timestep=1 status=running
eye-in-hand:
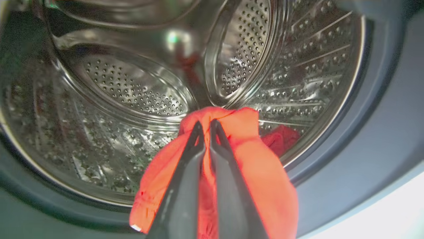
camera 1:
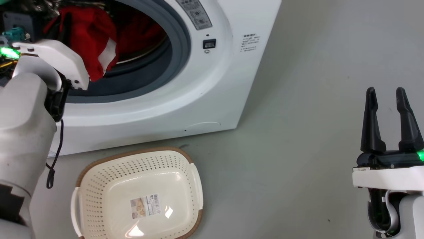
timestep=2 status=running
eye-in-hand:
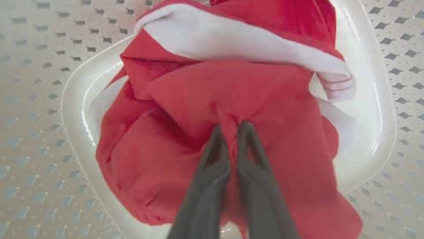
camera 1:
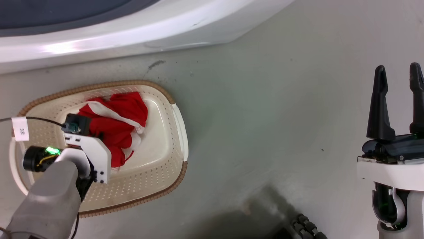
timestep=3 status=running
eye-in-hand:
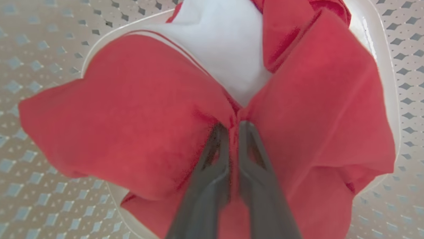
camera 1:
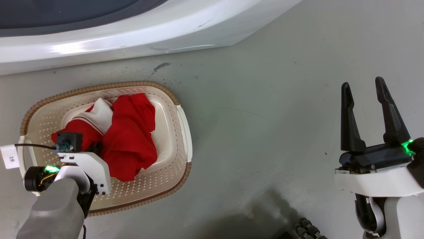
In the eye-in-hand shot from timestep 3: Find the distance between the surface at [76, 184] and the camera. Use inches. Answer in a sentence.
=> From where the picture was taken, the surface at [76, 184] is about 7.1in away.
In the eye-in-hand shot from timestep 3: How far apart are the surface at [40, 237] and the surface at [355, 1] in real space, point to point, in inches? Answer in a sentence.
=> Measured point to point, the surface at [40, 237] and the surface at [355, 1] are 10.8in apart.
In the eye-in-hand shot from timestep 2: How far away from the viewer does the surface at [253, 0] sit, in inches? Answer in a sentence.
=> The distance between the camera and the surface at [253, 0] comes out to 6.7in.
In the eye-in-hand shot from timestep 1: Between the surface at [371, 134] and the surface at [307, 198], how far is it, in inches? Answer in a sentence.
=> From the surface at [307, 198] to the surface at [371, 134] it is 4.6in.
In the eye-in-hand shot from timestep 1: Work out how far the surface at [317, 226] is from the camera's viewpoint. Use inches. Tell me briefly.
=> The camera is separated from the surface at [317, 226] by 7.8in.
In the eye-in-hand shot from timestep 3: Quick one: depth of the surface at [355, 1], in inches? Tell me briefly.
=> The depth of the surface at [355, 1] is 8.2in.
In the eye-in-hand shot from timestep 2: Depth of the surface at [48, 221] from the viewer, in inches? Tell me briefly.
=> The surface at [48, 221] lies at roughly 6.5in from the camera.
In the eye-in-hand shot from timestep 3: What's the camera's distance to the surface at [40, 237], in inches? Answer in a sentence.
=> The z-distance from the camera to the surface at [40, 237] is 5.8in.
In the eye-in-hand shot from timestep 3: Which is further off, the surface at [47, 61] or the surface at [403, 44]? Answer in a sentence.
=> Between the surface at [47, 61] and the surface at [403, 44], the object deeper in the scene is the surface at [403, 44].
